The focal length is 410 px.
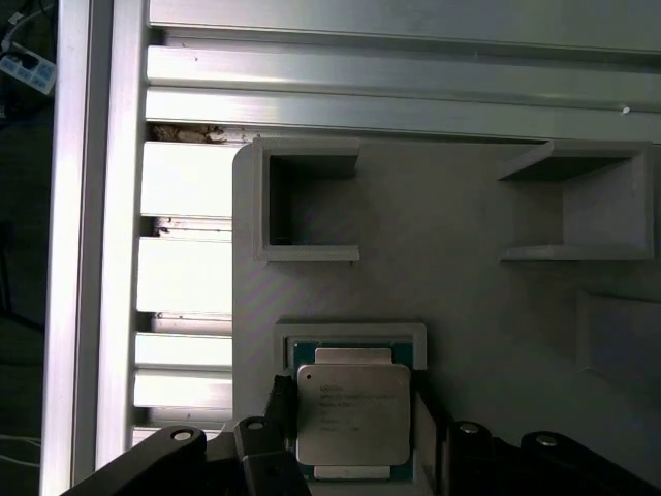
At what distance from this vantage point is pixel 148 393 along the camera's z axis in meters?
0.170

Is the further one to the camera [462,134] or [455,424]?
[462,134]

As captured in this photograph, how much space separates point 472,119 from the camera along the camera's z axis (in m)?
0.172

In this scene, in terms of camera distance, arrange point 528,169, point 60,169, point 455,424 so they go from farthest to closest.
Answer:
point 60,169 → point 528,169 → point 455,424

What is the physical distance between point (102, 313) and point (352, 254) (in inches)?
4.48

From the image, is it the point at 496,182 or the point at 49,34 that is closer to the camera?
the point at 496,182

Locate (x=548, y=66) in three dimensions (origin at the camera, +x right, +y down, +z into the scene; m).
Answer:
(0.095, -0.081, 0.174)

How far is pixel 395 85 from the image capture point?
0.172 metres

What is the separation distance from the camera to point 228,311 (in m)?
0.170

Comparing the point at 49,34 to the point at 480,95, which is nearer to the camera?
the point at 480,95

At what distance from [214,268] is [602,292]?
0.525 feet

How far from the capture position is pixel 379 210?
0.539 ft

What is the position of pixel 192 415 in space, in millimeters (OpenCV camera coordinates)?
(-57, 68, 172)

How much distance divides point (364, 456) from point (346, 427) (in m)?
0.013

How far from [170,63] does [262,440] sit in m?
0.153

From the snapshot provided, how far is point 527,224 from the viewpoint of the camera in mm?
165

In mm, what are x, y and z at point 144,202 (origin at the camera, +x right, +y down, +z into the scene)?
(-77, -22, 169)

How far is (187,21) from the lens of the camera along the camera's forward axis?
0.557ft

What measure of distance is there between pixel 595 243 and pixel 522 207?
0.030 m

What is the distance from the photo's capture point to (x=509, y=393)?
166 millimetres

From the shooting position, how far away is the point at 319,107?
0.562 ft

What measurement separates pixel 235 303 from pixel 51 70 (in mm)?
1129

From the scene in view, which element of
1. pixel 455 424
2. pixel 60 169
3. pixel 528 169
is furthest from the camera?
pixel 60 169
